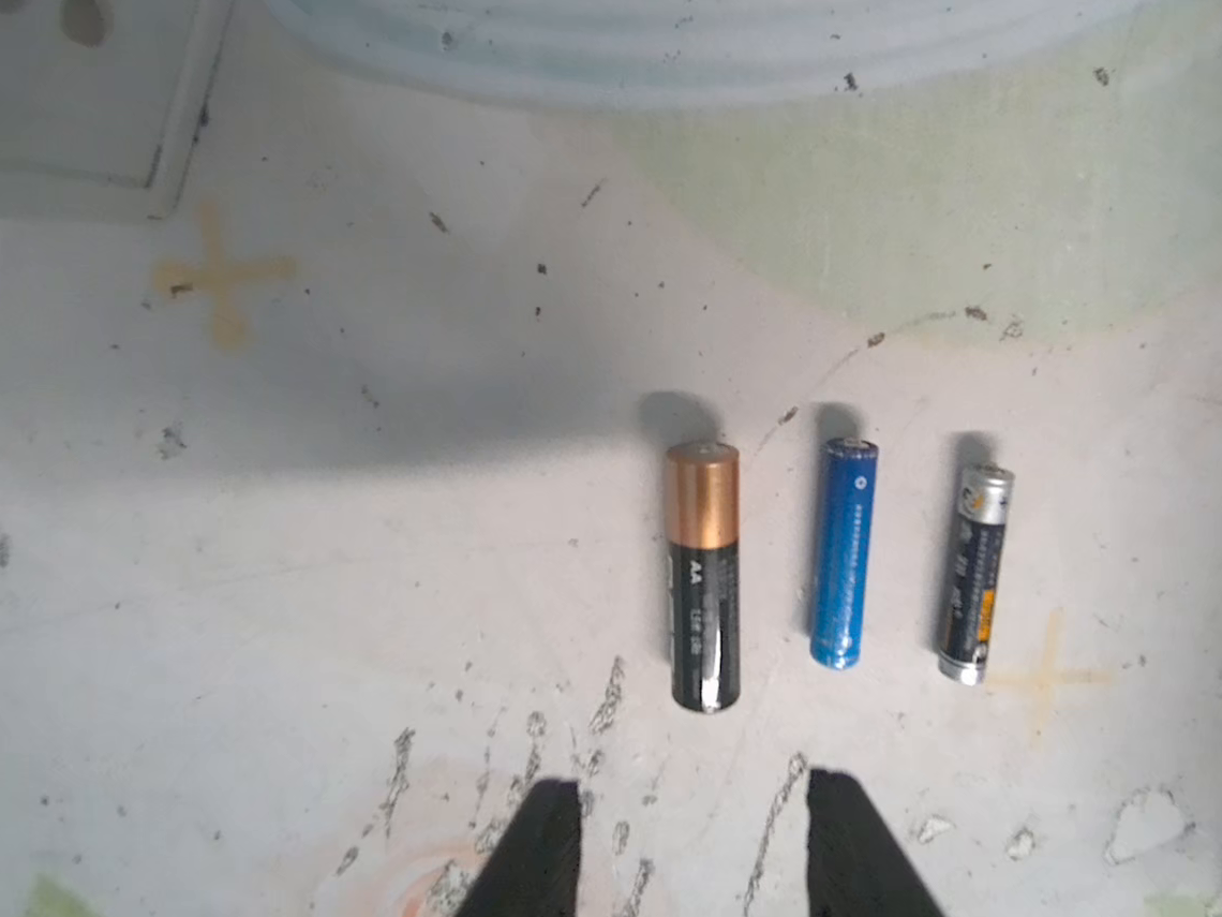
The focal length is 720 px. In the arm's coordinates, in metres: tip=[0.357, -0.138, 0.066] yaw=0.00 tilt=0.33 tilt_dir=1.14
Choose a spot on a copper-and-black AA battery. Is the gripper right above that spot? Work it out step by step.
Copper-and-black AA battery: pixel (697, 463)
Where the gripper would land: (663, 603)
Gap right in the picture ~ 0.006 m
Gap up in the picture ~ 0.027 m
Picture right, in the arm's axes = (cos(yaw), sin(yaw)) = (cos(0.00), sin(0.00)) = (1.000, 0.000)
Picture up, in the arm's axes = (-sin(yaw), cos(yaw)) = (0.000, 1.000)
Move = gap right * picture right + gap up * picture up = 0.006 * (1.000, 0.000) + 0.027 * (0.000, 1.000) = (0.006, 0.027) m
Goal = tip + move = (0.357, -0.138) + (0.006, 0.027) = (0.363, -0.111) m
Length of the move = sqrt(0.006**2 + 0.027**2) = 0.028 m
Lined up (within 0.02 m)? 0.028 >= 0.02, so no
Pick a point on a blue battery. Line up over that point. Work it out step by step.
Blue battery: pixel (847, 455)
Where the gripper would land: (663, 603)
Gap right in the picture ~ 0.036 m
Gap up in the picture ~ 0.027 m
Picture right, in the arm's axes = (cos(yaw), sin(yaw)) = (cos(0.00), sin(0.00)) = (1.000, 0.000)
Picture up, in the arm's axes = (-sin(yaw), cos(yaw)) = (0.000, 1.000)
Move = gap right * picture right + gap up * picture up = 0.036 * (1.000, 0.000) + 0.027 * (0.000, 1.000) = (0.036, 0.027) m
Goal = tip + move = (0.357, -0.138) + (0.036, 0.027) = (0.393, -0.111) m
Length of the move = sqrt(0.036**2 + 0.027**2) = 0.045 m
Lined up to begin with (within 0.02 m)? 0.045 >= 0.02, so no
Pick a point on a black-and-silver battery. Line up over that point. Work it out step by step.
Black-and-silver battery: pixel (983, 482)
Where the gripper would land: (663, 603)
Gap right in the picture ~ 0.065 m
Gap up in the picture ~ 0.021 m
Picture right, in the arm's axes = (cos(yaw), sin(yaw)) = (cos(0.00), sin(0.00)) = (1.000, 0.000)
Picture up, in the arm's axes = (-sin(yaw), cos(yaw)) = (0.000, 1.000)
Move = gap right * picture right + gap up * picture up = 0.065 * (1.000, 0.000) + 0.021 * (0.000, 1.000) = (0.065, 0.021) m
Goal = tip + move = (0.357, -0.138) + (0.065, 0.021) = (0.422, -0.117) m
Length of the move = sqrt(0.065**2 + 0.021**2) = 0.068 m
Lined up to begin with (within 0.02 m)? 0.068 >= 0.02, so no
